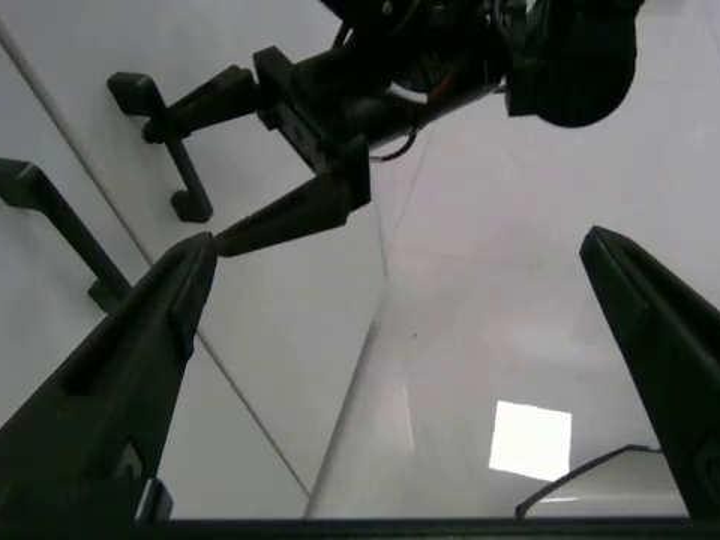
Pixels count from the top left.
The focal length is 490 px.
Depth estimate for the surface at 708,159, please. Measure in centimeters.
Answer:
About 104.5 centimeters.
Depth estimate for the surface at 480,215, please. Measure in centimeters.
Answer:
About 104.4 centimeters.
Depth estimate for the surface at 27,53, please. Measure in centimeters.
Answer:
About 24.4 centimeters.
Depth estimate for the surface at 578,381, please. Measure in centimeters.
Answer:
About 80.7 centimeters.
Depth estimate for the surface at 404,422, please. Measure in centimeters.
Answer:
About 80.4 centimeters.
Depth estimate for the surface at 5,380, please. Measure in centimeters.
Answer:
About 24.4 centimeters.
